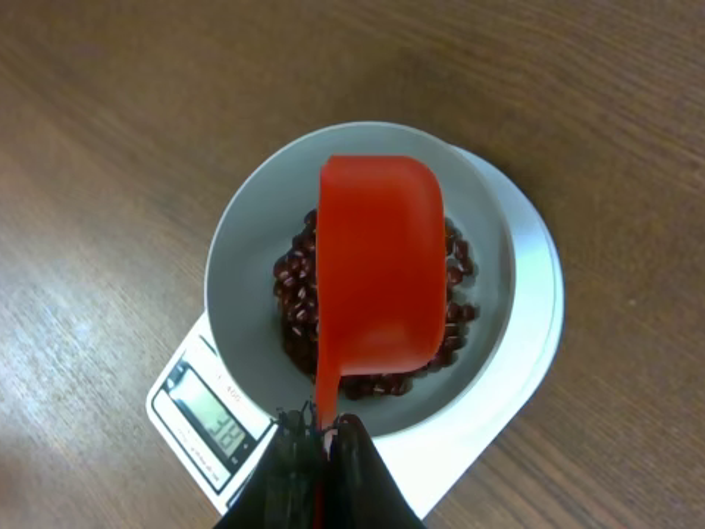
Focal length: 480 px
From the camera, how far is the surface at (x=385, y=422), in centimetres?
Estimated at 18 cm.
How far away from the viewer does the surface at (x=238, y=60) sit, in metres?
0.33 m, roughly.
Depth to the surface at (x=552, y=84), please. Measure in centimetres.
I'd estimate 26 cm.
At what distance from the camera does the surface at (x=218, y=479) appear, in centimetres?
Approximately 25 cm.
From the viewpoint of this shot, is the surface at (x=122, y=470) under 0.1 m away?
no
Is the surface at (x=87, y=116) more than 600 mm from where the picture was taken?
no
